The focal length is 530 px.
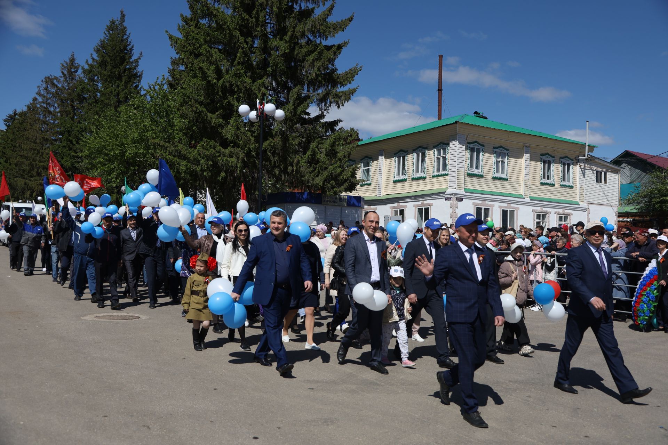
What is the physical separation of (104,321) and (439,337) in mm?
6126

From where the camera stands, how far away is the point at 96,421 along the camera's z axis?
4.62 metres

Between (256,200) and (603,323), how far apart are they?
2453cm

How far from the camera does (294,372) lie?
6668 millimetres

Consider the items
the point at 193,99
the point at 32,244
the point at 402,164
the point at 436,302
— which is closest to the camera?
the point at 436,302

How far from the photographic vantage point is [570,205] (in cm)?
3347

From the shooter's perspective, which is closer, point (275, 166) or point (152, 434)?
point (152, 434)

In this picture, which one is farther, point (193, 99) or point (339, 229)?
point (193, 99)

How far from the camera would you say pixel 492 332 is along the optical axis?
298 inches

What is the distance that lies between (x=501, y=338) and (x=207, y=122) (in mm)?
21324

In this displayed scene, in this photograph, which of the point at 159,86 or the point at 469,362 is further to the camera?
the point at 159,86

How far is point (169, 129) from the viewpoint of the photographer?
3491cm

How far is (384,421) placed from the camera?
4930 mm

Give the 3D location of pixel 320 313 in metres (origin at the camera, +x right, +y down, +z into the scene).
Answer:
(-0.31, 2.06, 11.99)

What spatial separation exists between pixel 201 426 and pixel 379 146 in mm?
31301

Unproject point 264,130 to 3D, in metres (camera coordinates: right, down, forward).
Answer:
(-3.51, -4.66, 26.78)

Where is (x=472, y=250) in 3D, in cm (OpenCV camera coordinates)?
(141, 29, 538)

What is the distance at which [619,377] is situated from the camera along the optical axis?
227 inches

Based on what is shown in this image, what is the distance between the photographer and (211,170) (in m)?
26.3

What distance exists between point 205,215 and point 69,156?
44.5 m

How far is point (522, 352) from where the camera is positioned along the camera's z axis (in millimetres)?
8094

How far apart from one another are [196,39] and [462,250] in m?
28.8

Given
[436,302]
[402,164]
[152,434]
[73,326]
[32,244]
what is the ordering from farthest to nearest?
[402,164] > [32,244] > [73,326] > [436,302] > [152,434]
